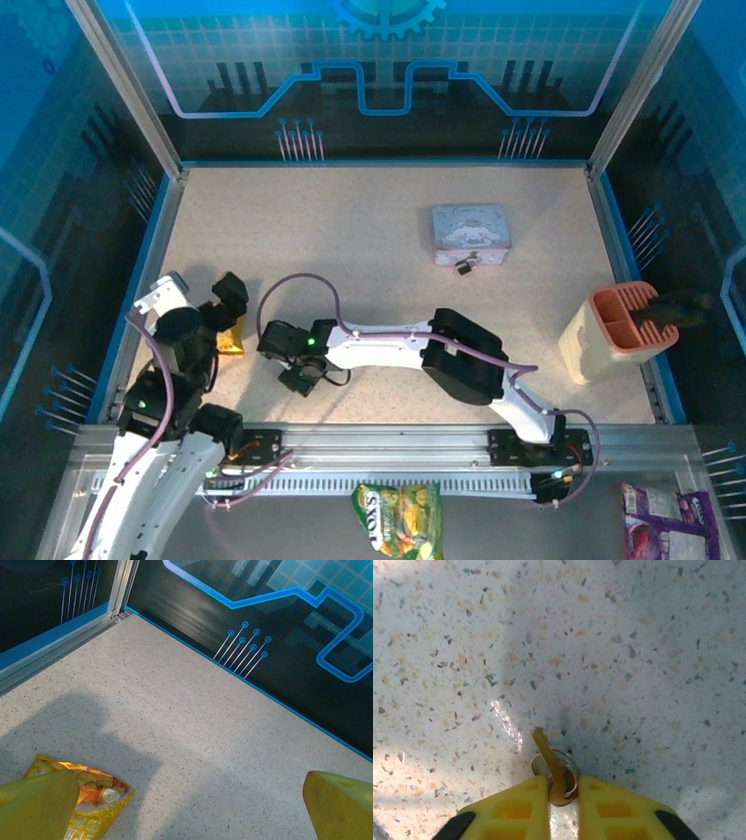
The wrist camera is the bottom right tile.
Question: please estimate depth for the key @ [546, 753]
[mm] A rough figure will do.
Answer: The depth at the key @ [546, 753] is 92 mm.

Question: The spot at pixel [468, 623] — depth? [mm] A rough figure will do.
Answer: The estimated depth of the spot at pixel [468, 623] from the camera is 90 mm.

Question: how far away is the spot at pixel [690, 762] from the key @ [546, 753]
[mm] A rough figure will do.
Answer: A string stretched from the key @ [546, 753] to the spot at pixel [690, 762] would measure 57 mm.

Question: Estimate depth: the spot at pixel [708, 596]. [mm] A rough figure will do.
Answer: The spot at pixel [708, 596] sits 81 mm from the camera.

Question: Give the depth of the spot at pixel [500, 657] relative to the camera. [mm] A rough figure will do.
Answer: The depth at the spot at pixel [500, 657] is 91 mm.

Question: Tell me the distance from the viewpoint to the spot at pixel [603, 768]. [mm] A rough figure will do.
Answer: The depth of the spot at pixel [603, 768] is 93 mm.

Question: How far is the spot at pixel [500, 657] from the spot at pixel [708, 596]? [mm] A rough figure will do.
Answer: The actual distance between the spot at pixel [500, 657] and the spot at pixel [708, 596] is close to 80 mm.

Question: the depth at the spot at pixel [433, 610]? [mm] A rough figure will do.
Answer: Relative to the camera, the spot at pixel [433, 610] sits at a depth of 91 mm.

